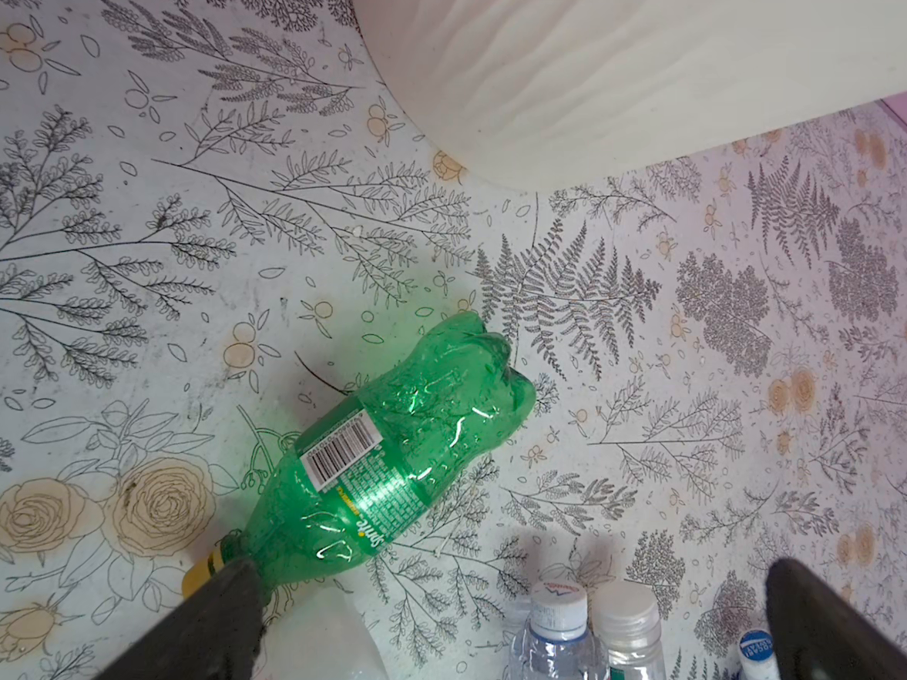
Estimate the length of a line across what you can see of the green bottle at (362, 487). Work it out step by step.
True size ≈ 5.7 cm
Edge pixels: (311, 428), (401, 532)
Apparent size = √((401 - 311)² + (532 - 428)²) = 138 px
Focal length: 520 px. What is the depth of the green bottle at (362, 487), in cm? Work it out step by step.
Distance = focal length × true size / apparent size = 520 × 5.7 / 138 = 21.5 cm
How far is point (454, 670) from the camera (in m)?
0.290
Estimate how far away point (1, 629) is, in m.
0.195
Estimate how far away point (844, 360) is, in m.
0.533
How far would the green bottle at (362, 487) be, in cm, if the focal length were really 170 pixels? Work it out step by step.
Distance = focal length × true size / apparent size = 170 × 5.7 / 138 = 7.0 cm
